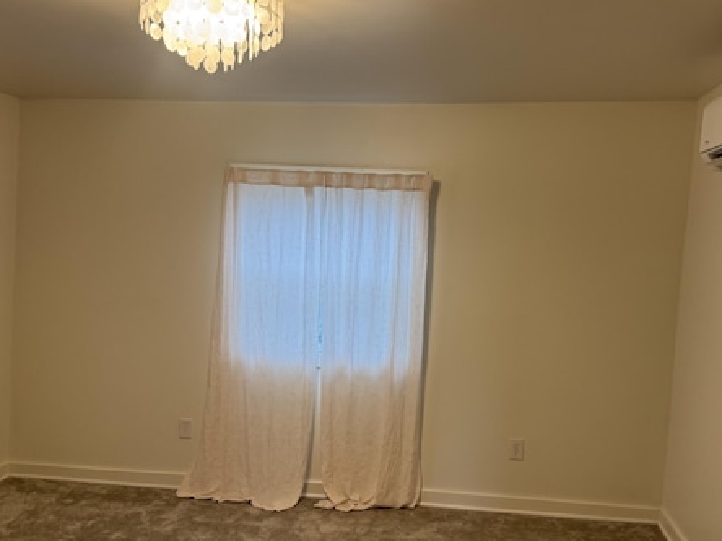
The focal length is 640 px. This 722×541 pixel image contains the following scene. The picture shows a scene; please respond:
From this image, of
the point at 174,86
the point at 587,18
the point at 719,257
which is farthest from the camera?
the point at 174,86

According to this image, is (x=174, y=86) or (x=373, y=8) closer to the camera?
(x=373, y=8)

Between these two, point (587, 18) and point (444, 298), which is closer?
point (587, 18)

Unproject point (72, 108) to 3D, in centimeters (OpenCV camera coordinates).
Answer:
(-169, -95, 385)

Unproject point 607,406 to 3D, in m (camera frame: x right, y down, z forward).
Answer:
(1.37, 0.76, 3.44)

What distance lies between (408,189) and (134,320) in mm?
1818

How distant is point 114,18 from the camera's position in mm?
2341

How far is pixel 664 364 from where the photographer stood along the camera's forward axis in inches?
133

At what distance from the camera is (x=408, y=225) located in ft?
11.4

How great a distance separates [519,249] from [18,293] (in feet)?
9.82

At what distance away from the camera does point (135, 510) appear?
3.48 metres

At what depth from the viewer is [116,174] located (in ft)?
12.6

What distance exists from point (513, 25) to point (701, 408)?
197 cm

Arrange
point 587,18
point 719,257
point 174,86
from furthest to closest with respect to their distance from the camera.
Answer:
point 174,86 → point 719,257 → point 587,18

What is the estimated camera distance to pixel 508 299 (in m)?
3.52

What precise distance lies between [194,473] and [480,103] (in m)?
2.67

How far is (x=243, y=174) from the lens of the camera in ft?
11.8

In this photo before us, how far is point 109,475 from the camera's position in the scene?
3889 mm

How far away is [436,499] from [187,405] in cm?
157

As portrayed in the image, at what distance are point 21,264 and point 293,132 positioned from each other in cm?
184

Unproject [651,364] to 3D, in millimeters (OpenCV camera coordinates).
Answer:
(1588, 516, 3397)

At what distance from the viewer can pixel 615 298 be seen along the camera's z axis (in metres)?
3.42

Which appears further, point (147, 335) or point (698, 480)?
point (147, 335)
